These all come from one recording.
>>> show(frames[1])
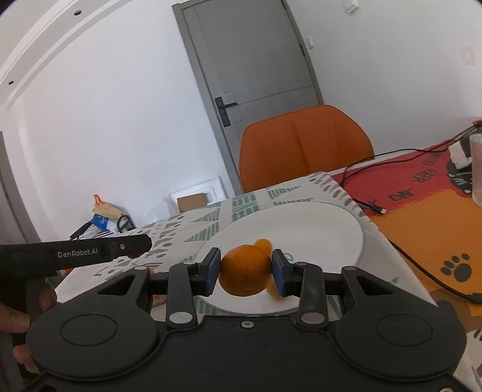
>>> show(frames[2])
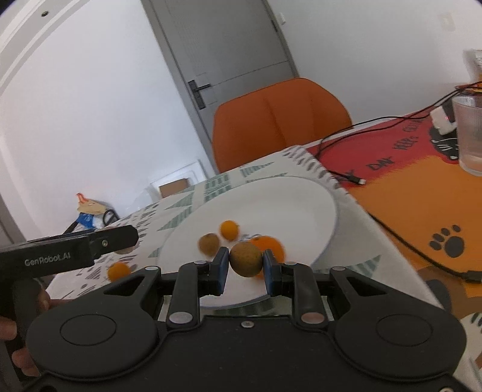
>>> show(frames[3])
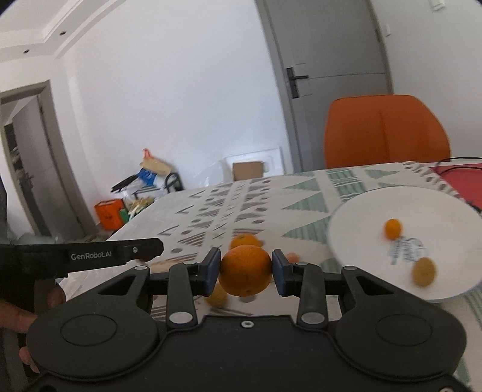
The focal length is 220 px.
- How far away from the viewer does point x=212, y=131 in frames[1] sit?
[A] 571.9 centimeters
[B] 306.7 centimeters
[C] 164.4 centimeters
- C
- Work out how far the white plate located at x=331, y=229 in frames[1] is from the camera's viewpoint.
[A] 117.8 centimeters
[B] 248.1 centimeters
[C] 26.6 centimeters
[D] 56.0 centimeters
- C
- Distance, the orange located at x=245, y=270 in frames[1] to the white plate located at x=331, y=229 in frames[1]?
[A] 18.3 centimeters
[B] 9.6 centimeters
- A
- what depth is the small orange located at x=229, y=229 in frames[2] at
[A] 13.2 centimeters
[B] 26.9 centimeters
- B
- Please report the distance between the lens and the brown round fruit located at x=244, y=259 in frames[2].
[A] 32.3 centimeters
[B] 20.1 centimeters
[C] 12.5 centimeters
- C
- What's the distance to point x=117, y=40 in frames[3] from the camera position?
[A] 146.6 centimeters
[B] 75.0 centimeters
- A
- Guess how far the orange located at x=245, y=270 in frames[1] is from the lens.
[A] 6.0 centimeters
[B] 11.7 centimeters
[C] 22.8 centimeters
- B
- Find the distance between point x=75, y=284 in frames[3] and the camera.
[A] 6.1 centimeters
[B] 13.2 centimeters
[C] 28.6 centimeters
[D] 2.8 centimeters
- C
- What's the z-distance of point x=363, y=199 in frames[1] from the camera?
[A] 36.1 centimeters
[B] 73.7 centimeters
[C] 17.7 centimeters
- A
